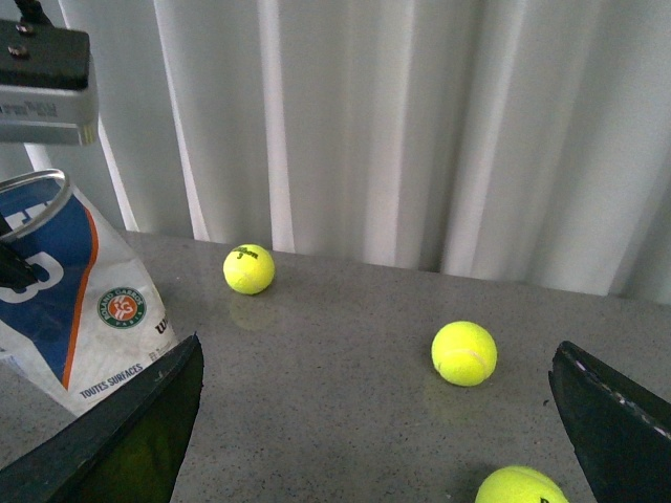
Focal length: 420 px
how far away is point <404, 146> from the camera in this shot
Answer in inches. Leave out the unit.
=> 21.9
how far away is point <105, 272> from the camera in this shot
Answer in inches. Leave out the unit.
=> 11.1
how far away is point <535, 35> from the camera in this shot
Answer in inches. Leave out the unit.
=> 18.5
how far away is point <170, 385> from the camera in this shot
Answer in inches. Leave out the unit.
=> 3.2
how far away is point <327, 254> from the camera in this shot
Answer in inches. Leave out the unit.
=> 28.2
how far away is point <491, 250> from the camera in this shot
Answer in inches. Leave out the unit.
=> 24.6
